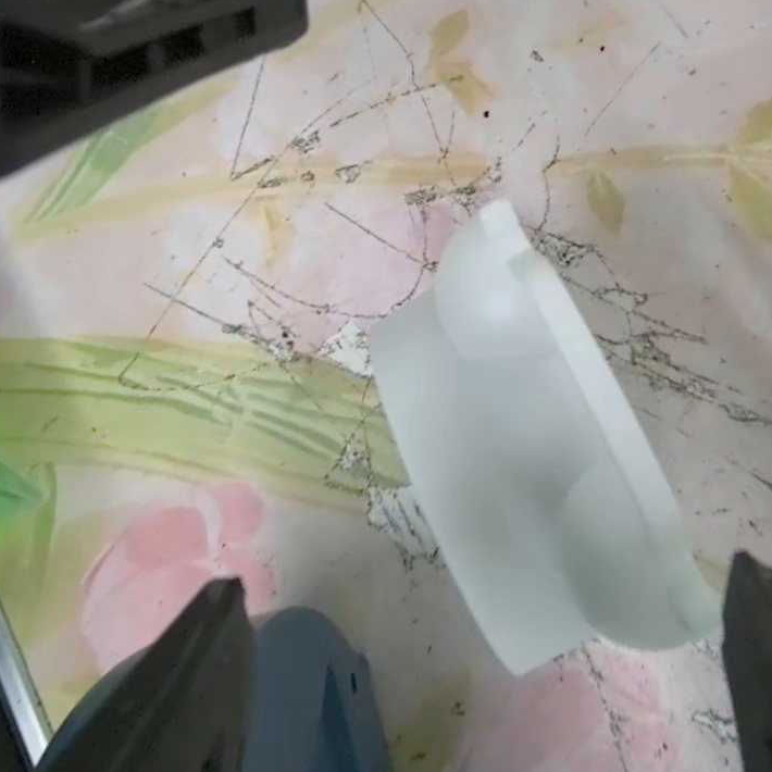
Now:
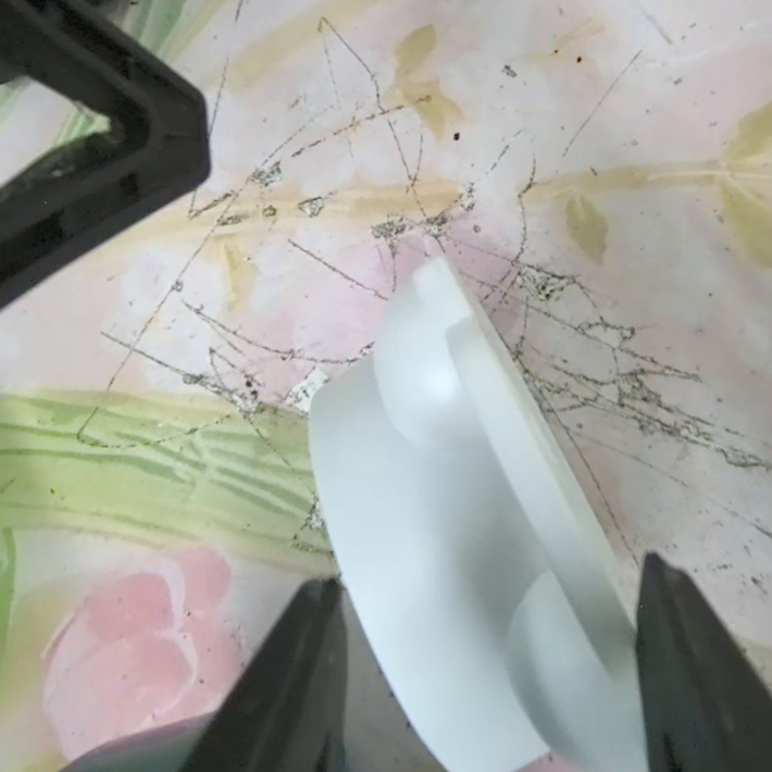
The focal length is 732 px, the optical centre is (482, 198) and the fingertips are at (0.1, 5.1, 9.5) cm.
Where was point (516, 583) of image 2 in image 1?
[567, 475]
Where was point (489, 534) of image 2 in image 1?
[540, 438]
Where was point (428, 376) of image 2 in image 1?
[490, 301]
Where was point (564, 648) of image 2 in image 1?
[615, 526]
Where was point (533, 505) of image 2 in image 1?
[597, 401]
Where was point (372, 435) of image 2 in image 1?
[430, 356]
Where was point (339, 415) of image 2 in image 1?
[396, 341]
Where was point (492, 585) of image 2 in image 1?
[541, 481]
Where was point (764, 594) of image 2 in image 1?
[760, 535]
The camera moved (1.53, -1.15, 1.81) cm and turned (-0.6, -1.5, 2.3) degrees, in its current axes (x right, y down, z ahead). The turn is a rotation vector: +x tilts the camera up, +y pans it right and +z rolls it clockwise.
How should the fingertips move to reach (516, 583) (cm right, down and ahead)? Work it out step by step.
Same point in image 1: (567, 475)
Lens distortion: small
Corrected for the turn = (567, 475) rotated by (0.6, 1.5, -2.3) degrees = (597, 463)
Shift in y = 463 - 583 = -120 px
Pixels from centre = 463 - 198 = 265 px
Depth = (focal length * move down - pixels from centre * move ahead) / shift = (732 * (-1.15) - 265 * 1.81) / (-120) = (-841.8 - 479.65) / (-120) = -1321.45 / (-120) = 11.0 cm
Right of the camera ~ 0.5 cm
Down from the camera ~ 5.4 cm
From the fingertips = (right, down, depth) - fingertips = (0.5, 5.4, 11.0) - (0.1, 5.1, 9.5) = (0.4, 0.3, 1.5) cm
Would closing now pinch that exact spot? maybe
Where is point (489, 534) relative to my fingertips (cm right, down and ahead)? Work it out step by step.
Same point in image 1: (540, 438)
Lens distortion: small
Corrected for the turn = (540, 438) rotated by (0.6, 1.5, -2.3) degrees = (569, 427)
Shift in y = 427 - 534 = -107 px
Pixels from centre = 427 - 198 = 229 px
Depth = (focal length * move down - pixels from centre * move ahead) / shift = (732 * (-1.15) - 229 * 1.81) / (-107) = (-841.8 - 414.49) / (-107) = -1256.29 / (-107) = 11.7 cm
Right of the camera ~ 0.1 cm
Down from the camera ~ 5.1 cm
From the fingertips = (right, down, depth) - fingertips = (0.1, 5.1, 11.7) - (0.1, 5.1, 9.5) = (0.0, 0.0, 2.2) cm
Would closing now pinch that exact spot? no
